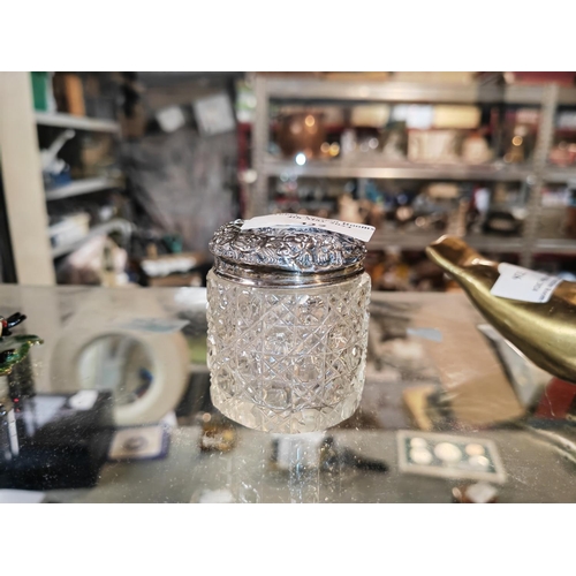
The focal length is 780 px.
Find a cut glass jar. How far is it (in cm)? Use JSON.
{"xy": [286, 326], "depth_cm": 33.5}
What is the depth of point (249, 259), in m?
0.330
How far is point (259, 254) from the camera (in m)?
0.328
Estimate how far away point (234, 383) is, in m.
0.344
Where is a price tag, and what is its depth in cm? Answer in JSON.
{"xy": [309, 224], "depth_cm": 34.4}
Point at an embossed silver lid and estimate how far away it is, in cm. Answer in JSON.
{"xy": [286, 255], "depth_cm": 32.7}
